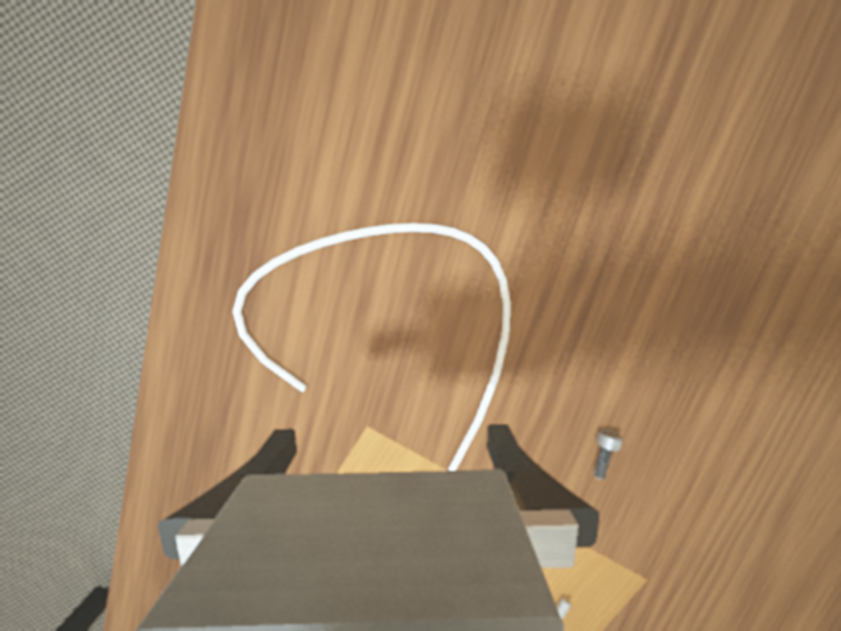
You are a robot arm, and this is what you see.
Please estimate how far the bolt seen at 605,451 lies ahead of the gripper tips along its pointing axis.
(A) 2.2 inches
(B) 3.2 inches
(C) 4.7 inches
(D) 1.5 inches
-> (B) 3.2 inches
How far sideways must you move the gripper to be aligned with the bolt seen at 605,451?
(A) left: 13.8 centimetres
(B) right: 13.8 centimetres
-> (B) right: 13.8 centimetres
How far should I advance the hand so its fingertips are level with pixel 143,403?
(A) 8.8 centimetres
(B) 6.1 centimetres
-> (A) 8.8 centimetres
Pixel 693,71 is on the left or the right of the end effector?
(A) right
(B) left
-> (A) right
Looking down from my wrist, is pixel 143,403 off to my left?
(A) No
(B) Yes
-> (B) Yes
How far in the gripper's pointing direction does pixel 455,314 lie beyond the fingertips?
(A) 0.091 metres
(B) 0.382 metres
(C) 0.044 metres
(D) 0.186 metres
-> (A) 0.091 metres
